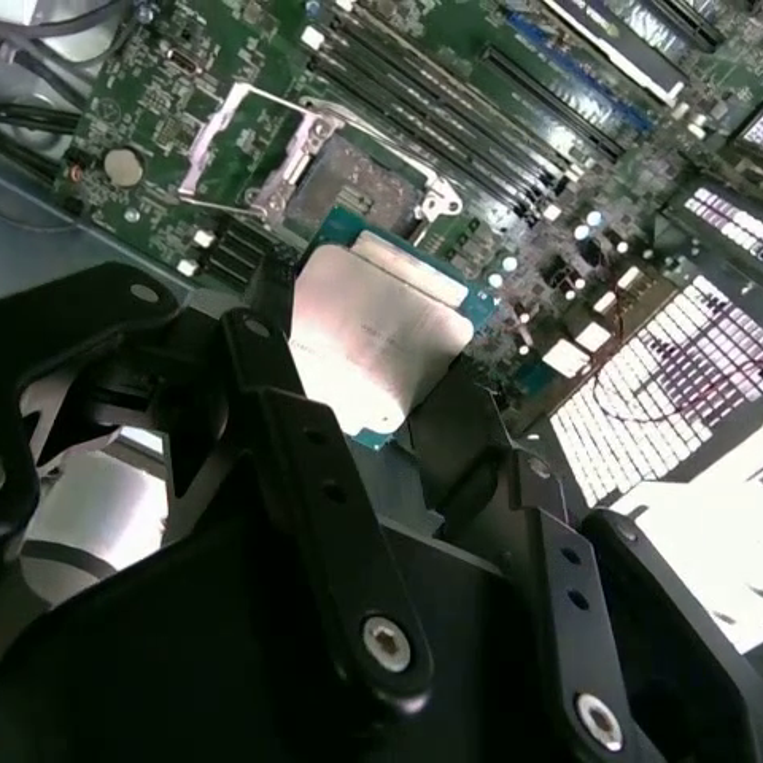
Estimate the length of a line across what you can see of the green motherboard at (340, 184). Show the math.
Physical size ≈ 34.4 cm
Opposite edges: (58, 184), (747, 184)
Apparent size = 747 - 58 = 689 px
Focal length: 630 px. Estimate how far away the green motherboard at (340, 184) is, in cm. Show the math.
Depth = focal length × physical size / apparent size = 630 × 34.4 / 689 = 31.5 cm
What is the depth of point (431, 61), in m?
0.30
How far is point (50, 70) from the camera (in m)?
0.33
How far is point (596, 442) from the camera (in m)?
0.33
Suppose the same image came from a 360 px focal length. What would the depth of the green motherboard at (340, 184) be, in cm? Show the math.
Depth = focal length × physical size / apparent size = 360 × 34.4 / 689 = 18.0 cm
